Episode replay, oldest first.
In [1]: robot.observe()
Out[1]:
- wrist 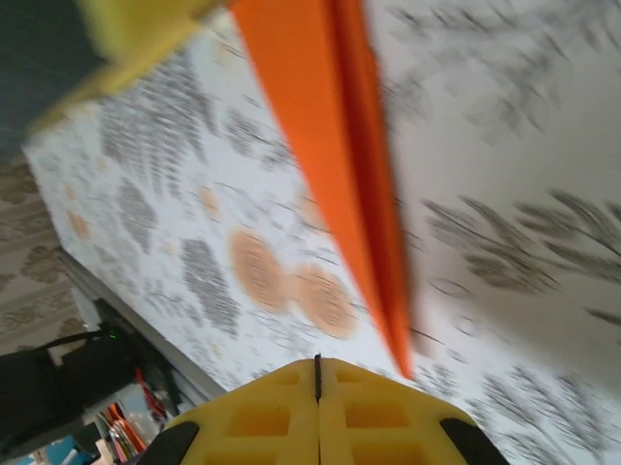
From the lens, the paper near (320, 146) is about 111mm away.
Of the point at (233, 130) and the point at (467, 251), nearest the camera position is the point at (467, 251).
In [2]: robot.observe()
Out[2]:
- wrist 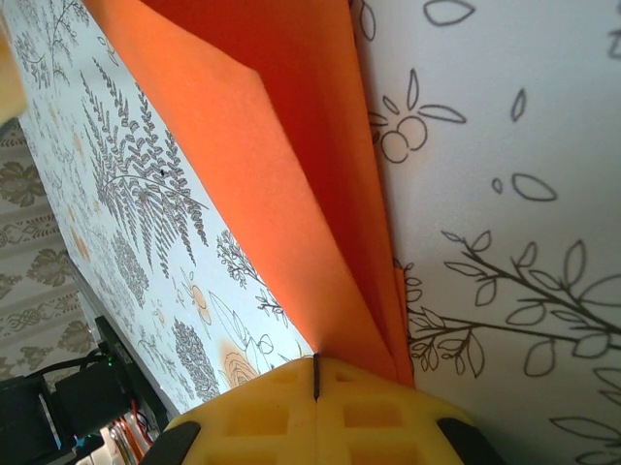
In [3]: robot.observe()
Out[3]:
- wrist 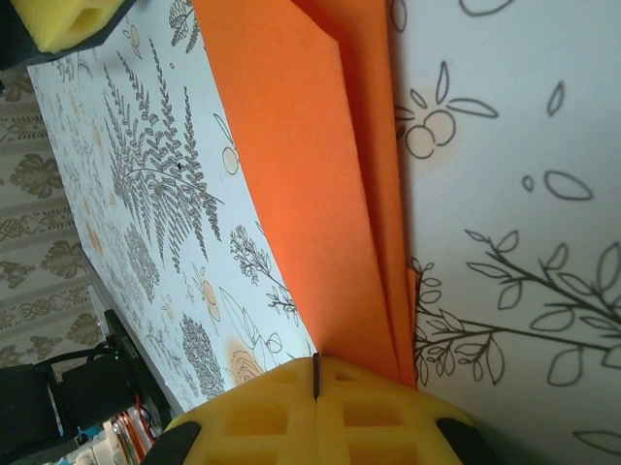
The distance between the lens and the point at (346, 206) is 67mm.
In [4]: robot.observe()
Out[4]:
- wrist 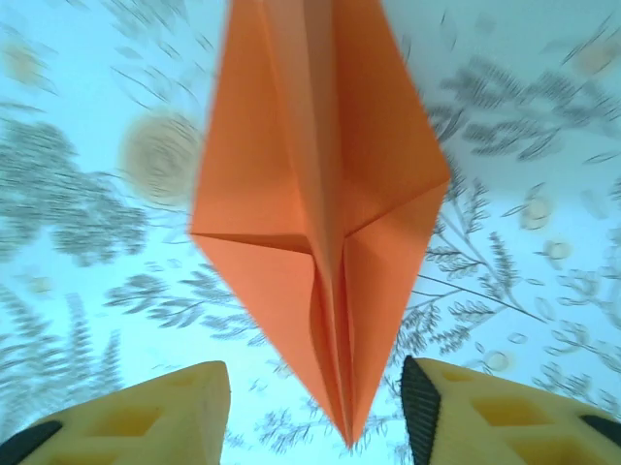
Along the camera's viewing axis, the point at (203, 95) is 163mm out.
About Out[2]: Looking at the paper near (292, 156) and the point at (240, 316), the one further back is the point at (240, 316).
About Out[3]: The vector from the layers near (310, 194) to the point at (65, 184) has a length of 525mm.
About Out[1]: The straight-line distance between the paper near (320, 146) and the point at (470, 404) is 87mm.
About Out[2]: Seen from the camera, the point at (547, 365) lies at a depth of 51mm.
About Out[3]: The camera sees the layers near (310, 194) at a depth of 73mm.
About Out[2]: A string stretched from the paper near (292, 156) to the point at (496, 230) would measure 33mm.
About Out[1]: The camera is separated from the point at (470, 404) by 110mm.
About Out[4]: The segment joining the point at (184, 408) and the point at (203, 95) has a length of 134mm.
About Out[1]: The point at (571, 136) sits 70mm from the camera.
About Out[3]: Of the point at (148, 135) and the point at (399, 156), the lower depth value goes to the point at (399, 156).
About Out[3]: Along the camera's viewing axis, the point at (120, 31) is 149mm out.
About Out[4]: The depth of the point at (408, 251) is 150mm.
